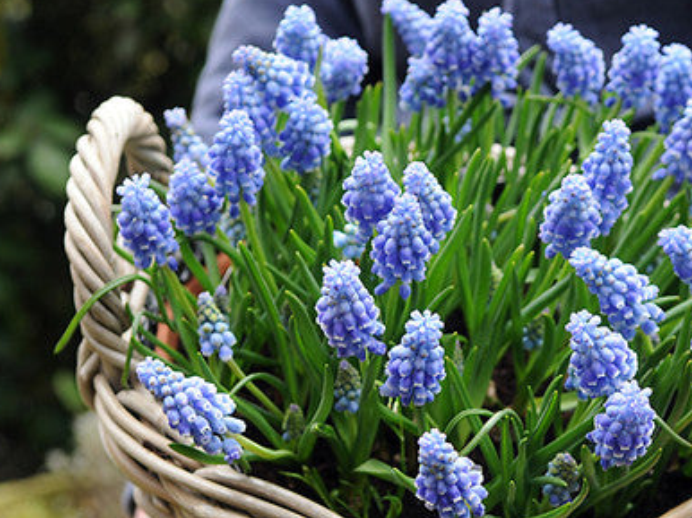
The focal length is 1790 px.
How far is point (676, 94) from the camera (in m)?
0.727
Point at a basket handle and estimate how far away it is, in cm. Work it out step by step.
Position in the image: (97, 230)
Edge pixels: (90, 402), (119, 97)
Span in pixels = √((119 − 90)² + (402 − 97)²) = 306 px
Real span ≈ 11.9 cm
Distance from the camera = focal length × real span / span in pixels = 1790 × 11.9 / 306 = 69.6 cm
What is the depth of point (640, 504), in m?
0.698
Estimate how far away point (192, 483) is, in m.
0.650
